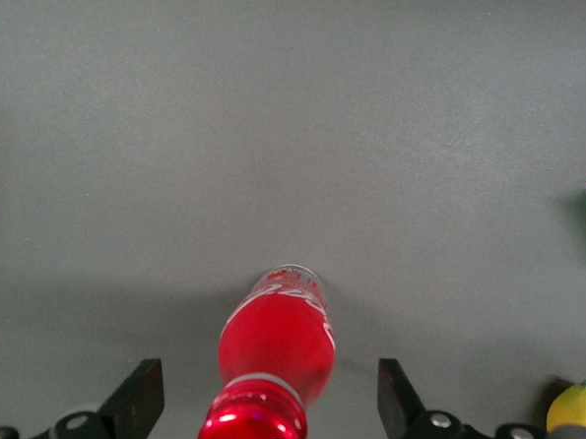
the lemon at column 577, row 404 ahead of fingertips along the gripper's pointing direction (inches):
3.6
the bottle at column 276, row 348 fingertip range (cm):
1.4
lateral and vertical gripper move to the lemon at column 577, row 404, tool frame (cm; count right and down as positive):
20.3, 7.1
